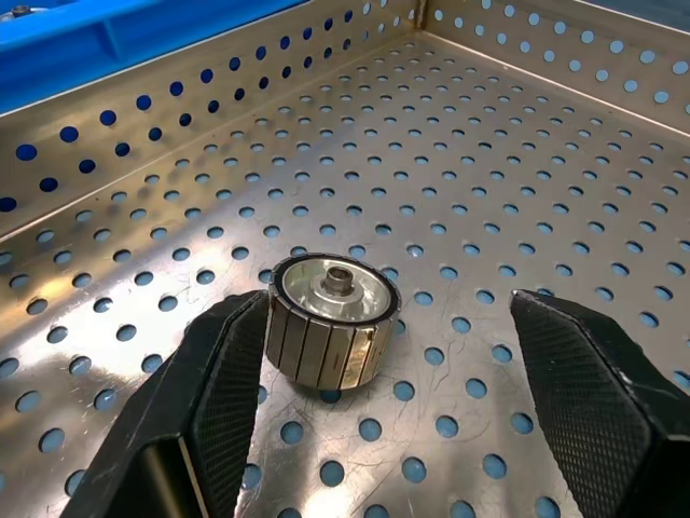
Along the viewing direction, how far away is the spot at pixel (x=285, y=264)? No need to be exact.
12 cm
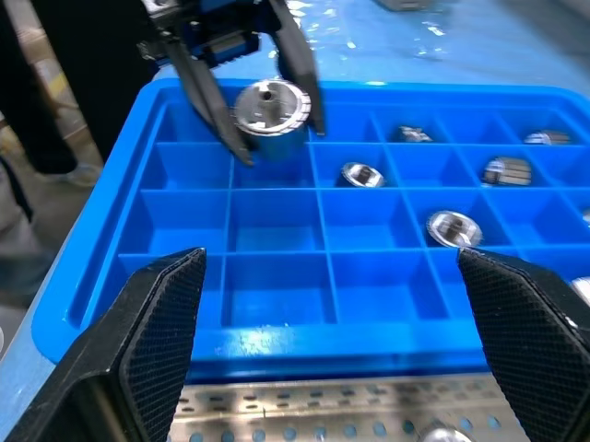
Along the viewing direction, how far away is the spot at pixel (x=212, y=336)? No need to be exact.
14 cm
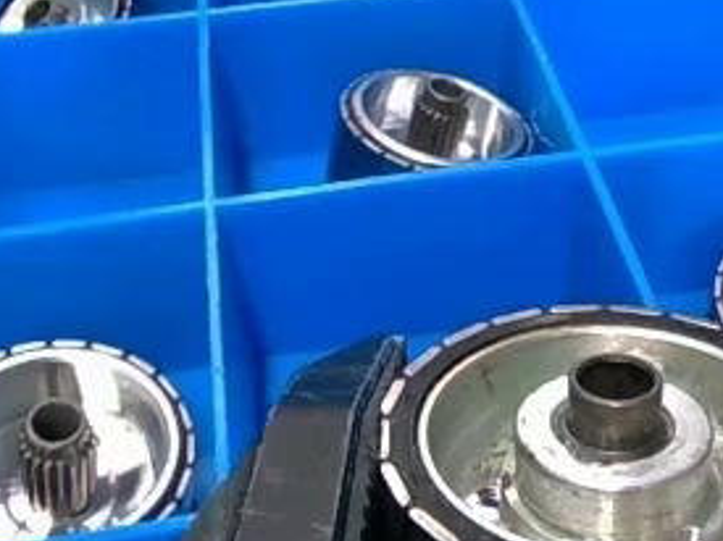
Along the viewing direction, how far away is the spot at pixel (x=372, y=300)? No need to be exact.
16 cm
